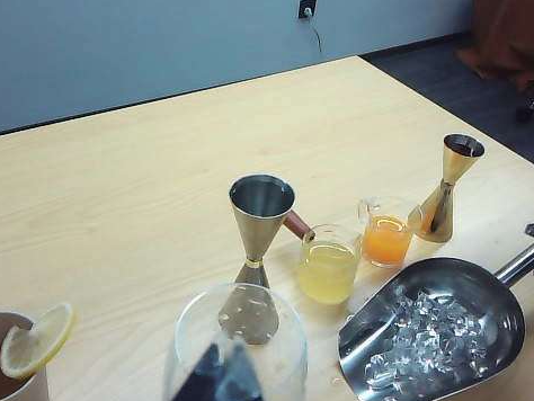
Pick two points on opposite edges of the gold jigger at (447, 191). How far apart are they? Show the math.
True span ≈ 13.1 cm
Endpoints: (431, 240), (467, 136)
Span in the image = √((467 − 431)² + (240 − 136)²) = 110 px
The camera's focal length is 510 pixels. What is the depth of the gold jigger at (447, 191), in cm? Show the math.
Depth = focal length × true span / span in the image = 510 × 13.1 / 110 = 60.7 cm
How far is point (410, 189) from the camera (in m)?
0.684
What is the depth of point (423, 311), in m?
0.487
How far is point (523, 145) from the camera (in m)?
2.361
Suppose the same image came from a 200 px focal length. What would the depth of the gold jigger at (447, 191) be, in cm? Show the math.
Depth = focal length × true span / span in the image = 200 × 13.1 / 110 = 23.8 cm
